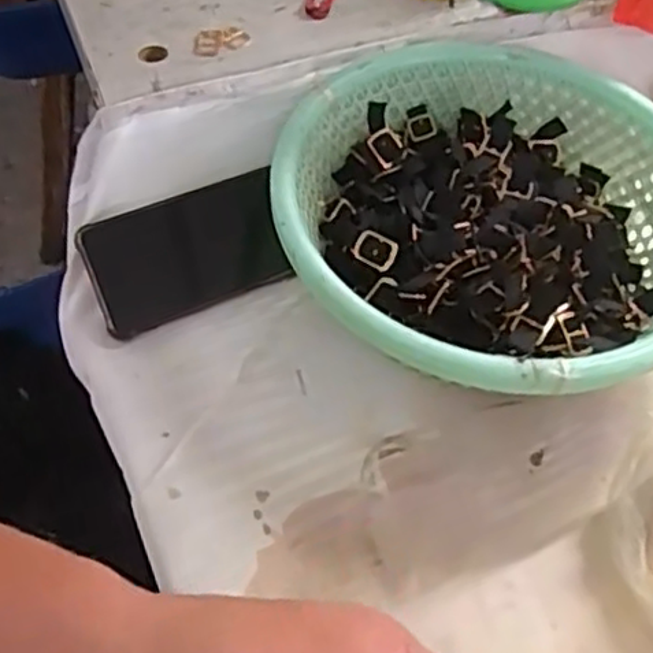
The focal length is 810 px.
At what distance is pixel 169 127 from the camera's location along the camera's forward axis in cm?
52.6

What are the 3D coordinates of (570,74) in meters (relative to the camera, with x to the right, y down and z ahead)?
(0.170, -0.176, 0.543)

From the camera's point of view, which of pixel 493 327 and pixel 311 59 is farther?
pixel 311 59

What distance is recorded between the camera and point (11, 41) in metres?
0.975

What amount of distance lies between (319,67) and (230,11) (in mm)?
98

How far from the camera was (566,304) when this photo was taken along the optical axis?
0.455 meters

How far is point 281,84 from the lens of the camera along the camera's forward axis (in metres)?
0.539

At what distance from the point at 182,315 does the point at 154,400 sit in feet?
0.205

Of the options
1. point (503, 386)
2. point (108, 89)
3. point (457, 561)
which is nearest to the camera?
point (503, 386)

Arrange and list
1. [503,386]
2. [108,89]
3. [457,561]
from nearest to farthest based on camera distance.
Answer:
[503,386] → [457,561] → [108,89]

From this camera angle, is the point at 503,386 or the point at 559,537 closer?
the point at 503,386

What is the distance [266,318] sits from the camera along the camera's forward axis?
532 millimetres

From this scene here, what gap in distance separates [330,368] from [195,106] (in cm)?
19.6

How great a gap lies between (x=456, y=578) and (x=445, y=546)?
0.053ft

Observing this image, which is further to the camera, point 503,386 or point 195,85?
point 195,85

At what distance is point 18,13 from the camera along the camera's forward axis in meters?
0.918

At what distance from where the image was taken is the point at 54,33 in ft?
3.112

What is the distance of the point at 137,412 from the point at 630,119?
36.8cm

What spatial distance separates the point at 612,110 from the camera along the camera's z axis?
536 millimetres

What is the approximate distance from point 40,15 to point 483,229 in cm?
68.7

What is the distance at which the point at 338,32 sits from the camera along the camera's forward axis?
0.556 metres

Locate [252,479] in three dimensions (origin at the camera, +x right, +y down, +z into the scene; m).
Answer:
(-0.040, 0.080, 0.464)

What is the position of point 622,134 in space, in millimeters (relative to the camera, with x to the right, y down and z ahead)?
(202, -131, 537)
